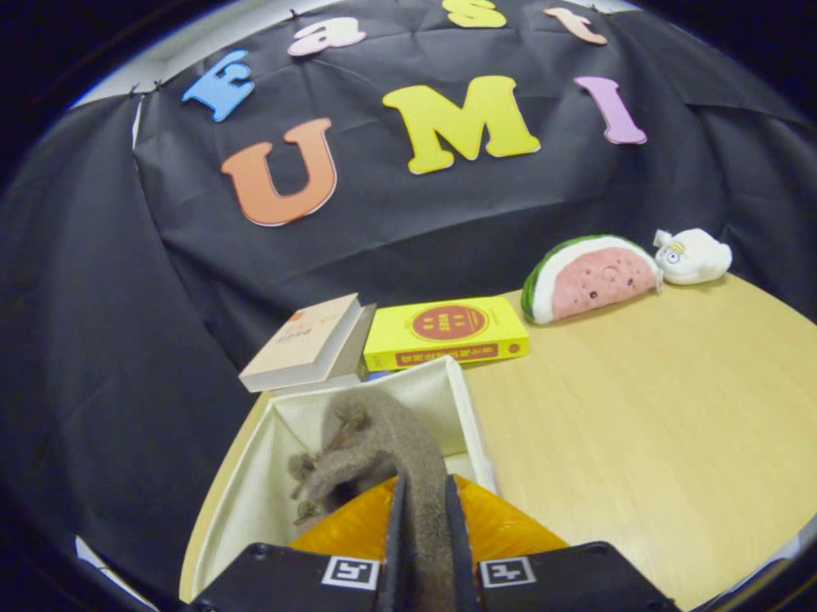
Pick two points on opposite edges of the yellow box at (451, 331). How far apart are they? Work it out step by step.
Actual size ≈ 27.2 cm
Edges: (367, 340), (524, 324)
Size in pixels = √((524 - 367)² + (340 - 324)²) = 158 px
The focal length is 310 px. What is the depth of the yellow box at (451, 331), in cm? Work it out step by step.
Depth = focal length × actual size / size in pixels = 310 × 27.2 / 158 = 53.4 cm
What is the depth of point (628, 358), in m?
0.422
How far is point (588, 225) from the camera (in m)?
0.760
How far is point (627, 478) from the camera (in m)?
0.252
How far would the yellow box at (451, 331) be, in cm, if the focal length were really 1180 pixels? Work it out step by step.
Depth = focal length × actual size / size in pixels = 1180 × 27.2 / 158 = 203.1 cm
